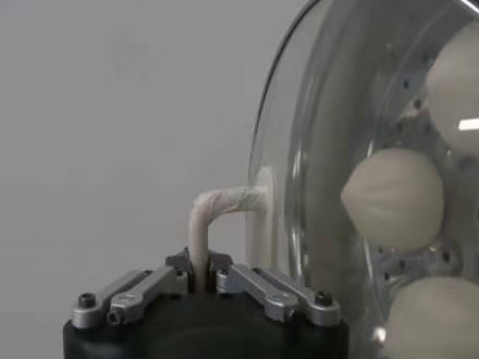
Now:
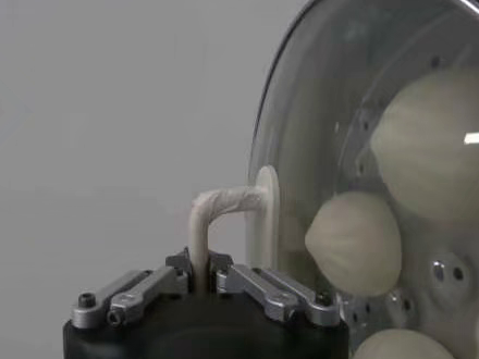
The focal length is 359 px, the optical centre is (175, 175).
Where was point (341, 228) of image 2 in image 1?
[380, 184]
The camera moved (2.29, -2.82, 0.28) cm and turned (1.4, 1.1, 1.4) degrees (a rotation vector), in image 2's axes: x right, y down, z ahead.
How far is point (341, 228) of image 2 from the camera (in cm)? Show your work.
In image 1: (380, 184)
Lens distortion: small
Without the rotation = (380, 184) rotated by (-1.4, -1.1, -1.4) degrees = (371, 188)
Disparity in y = 188 − 228 = -40 px
Pixels from centre = 188 − 175 = 13 px
Depth = (focal length × move down − pixels from centre × move ahead) ÷ disparity = (359 × (-2.82) − 13 × 0.28) ÷ (-40) = (-1012.38 − 3.64) ÷ (-40) = -1016.02 ÷ (-40) = 25.4 cm
